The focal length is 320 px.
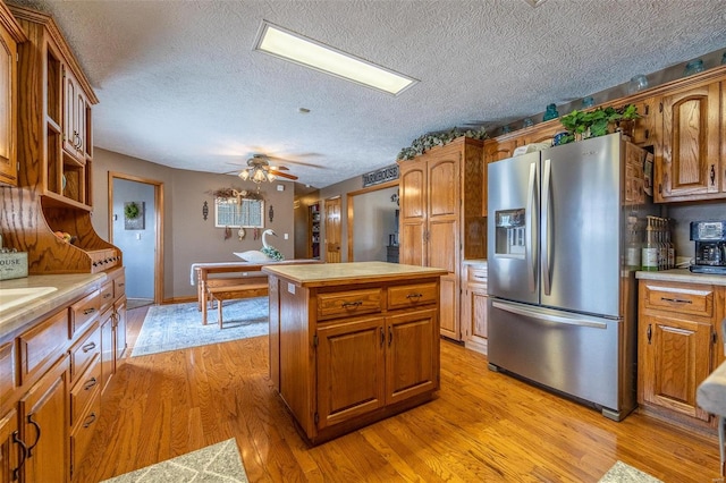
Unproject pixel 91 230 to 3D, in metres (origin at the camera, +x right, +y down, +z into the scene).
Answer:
(-2.25, -0.09, 2.63)

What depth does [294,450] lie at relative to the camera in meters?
1.68

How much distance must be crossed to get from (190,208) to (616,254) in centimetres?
591

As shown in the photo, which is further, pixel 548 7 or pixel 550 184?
pixel 550 184

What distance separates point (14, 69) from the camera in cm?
160

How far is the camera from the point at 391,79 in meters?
2.51

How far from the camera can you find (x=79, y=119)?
231cm

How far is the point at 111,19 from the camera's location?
174cm

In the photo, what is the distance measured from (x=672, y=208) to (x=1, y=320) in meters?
3.57

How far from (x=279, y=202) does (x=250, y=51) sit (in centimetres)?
461

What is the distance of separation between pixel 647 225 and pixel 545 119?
1218mm

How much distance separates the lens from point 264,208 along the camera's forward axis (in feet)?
20.9

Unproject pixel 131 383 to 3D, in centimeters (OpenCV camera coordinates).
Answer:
(-178, 109, 244)

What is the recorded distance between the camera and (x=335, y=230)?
749 cm

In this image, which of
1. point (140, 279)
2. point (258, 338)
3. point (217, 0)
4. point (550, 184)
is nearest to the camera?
point (217, 0)

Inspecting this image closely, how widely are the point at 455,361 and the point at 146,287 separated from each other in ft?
17.4

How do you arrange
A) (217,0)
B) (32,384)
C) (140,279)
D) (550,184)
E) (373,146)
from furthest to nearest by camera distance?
(140,279)
(373,146)
(550,184)
(217,0)
(32,384)

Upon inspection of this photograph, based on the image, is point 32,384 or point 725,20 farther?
point 725,20

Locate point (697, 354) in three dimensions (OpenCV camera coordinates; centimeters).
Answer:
(187, 63, 178)

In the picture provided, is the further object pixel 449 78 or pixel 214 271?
pixel 214 271

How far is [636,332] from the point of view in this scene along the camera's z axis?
6.73 ft

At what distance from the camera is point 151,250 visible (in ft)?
18.1

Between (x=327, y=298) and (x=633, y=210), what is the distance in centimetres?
202
